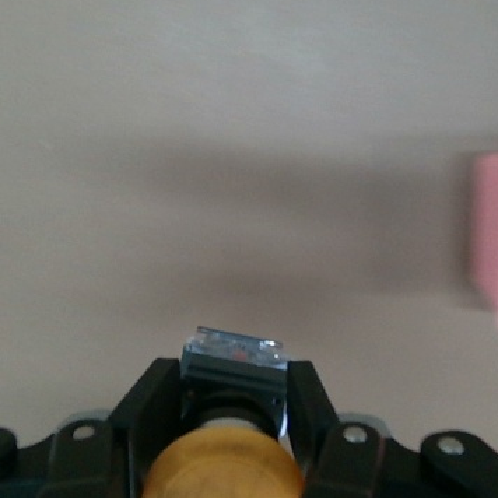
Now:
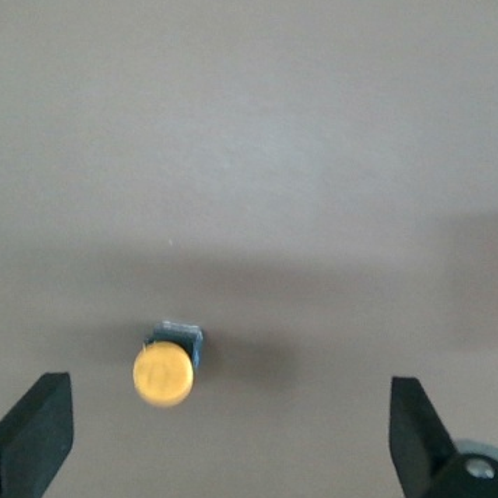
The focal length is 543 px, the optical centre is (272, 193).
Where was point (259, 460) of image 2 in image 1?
hidden
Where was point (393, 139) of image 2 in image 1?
[320, 35]
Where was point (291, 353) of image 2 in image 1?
[183, 279]
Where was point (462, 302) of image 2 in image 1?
[385, 237]
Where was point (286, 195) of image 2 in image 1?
[184, 96]
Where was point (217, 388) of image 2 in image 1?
[98, 310]
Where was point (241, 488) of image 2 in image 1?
hidden
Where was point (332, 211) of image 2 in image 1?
[238, 120]
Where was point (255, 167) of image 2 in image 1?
[148, 59]
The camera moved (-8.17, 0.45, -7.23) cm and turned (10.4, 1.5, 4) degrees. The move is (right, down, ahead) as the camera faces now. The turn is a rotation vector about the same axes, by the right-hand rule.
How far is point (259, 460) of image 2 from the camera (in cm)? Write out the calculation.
Same point in image 1: hidden, so can't triangulate
Depth ≈ 43.5 cm
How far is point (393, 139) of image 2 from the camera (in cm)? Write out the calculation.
Same point in image 1: (320, 35)
Lens distortion: small
Corrected for the turn = (320, 35) rotated by (-10.4, -1.5, -4) degrees = (297, 135)
Disparity in x = 297 - 393 = -96 px
Pixels from centre = 297 - 272 = 25 px
Depth = (focal length * move right - pixels from centre * move ahead) / disparity = (543 * (-8.17) - 25 * (-7.23)) / (-96) = (-4436.31 - (-180.75)) / (-96) = -4255.56 / (-96) = 44.3 cm
